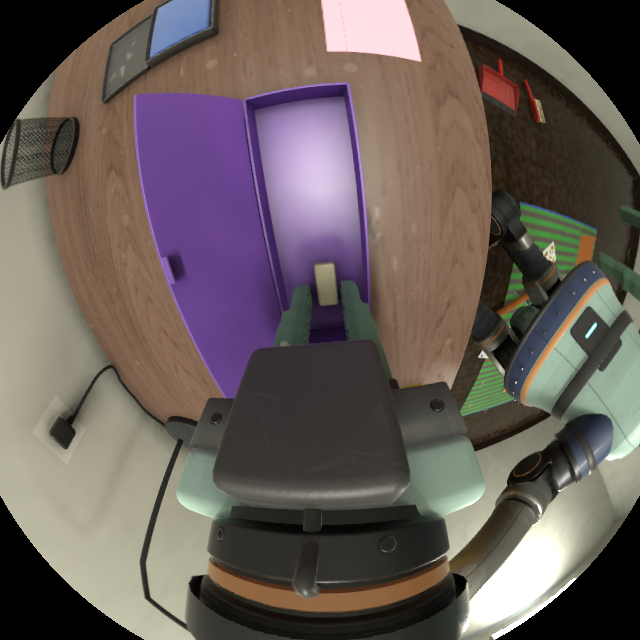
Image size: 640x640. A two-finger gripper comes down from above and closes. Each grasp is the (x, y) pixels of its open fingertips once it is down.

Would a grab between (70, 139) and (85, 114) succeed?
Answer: Yes

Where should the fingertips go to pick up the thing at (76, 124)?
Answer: [[67, 148], [85, 135]]

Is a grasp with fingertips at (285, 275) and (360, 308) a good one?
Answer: No

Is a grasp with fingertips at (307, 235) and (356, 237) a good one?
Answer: No

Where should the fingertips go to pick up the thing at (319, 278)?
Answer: [[303, 283], [349, 279]]

